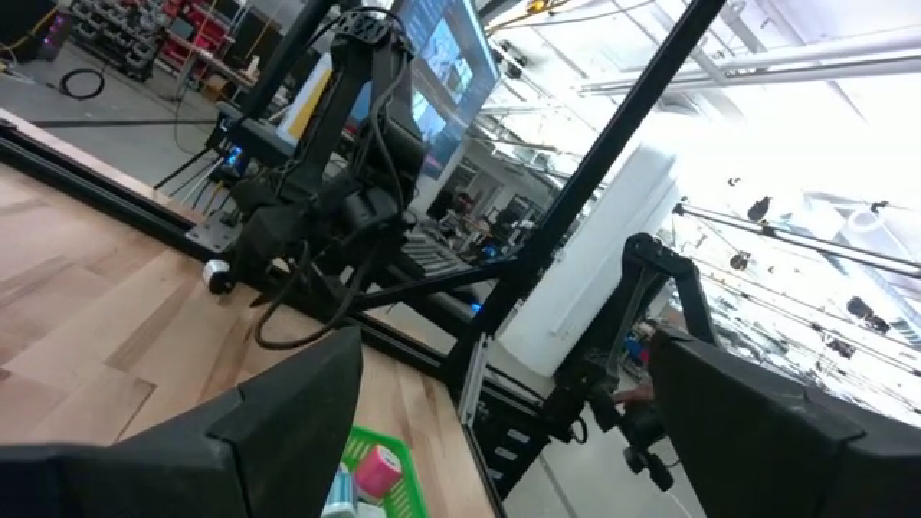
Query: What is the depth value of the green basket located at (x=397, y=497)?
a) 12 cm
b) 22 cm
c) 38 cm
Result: c
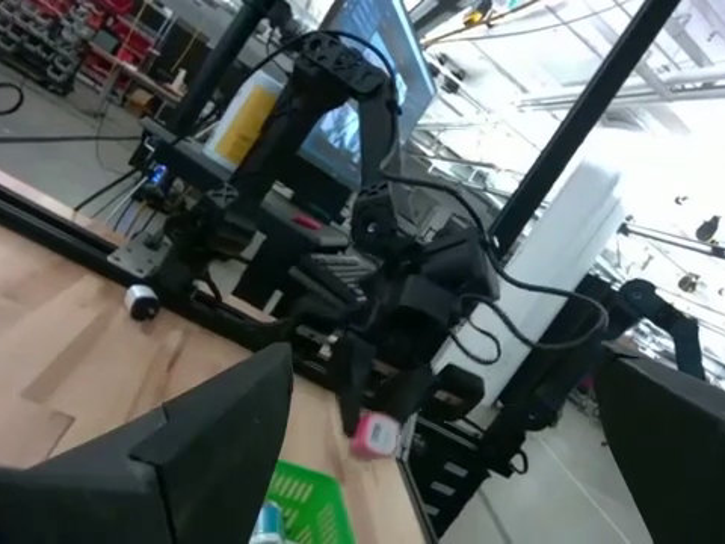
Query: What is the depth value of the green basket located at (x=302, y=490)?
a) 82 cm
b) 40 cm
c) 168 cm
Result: b
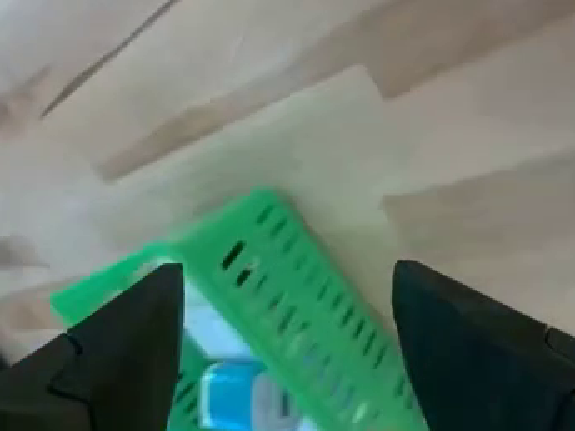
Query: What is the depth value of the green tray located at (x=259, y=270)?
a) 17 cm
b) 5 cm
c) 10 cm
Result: a
